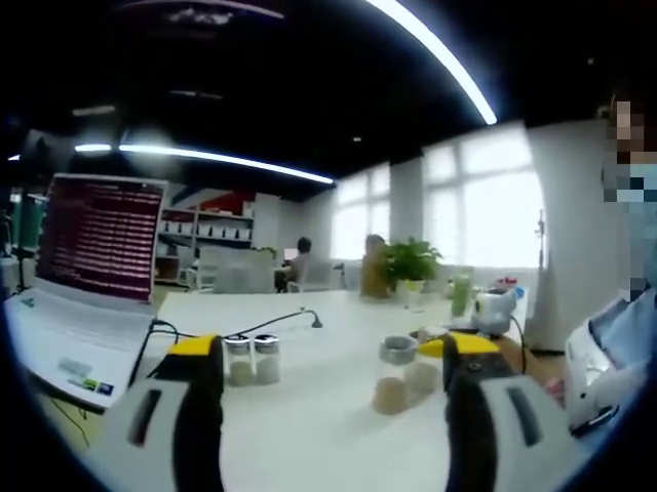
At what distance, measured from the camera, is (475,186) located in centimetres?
219.4

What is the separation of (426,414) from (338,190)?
4.62 meters

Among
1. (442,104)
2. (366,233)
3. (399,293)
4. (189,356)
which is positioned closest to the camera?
(189,356)

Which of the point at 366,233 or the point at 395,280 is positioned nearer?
the point at 395,280

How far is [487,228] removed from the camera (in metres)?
2.06

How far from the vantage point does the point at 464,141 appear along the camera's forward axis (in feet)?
7.52

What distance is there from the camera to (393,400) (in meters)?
0.25

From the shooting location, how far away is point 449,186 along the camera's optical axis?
2.52m

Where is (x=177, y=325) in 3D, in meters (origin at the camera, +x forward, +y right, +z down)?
(0.489, -0.479, 0.251)

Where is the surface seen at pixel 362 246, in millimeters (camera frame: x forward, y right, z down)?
(3863, 520, 59)

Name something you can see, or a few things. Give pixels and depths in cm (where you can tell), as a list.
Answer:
- potted plant (411,261): 110.4 cm
- windows (493,215)

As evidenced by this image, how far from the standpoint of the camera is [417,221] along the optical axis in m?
2.90

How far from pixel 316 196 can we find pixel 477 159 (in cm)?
389.6

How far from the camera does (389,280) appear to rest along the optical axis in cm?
117.4

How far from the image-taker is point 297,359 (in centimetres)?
44.1

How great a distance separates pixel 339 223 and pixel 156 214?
422.6 cm

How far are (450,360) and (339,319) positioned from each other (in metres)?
0.75

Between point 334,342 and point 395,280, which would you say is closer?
point 334,342
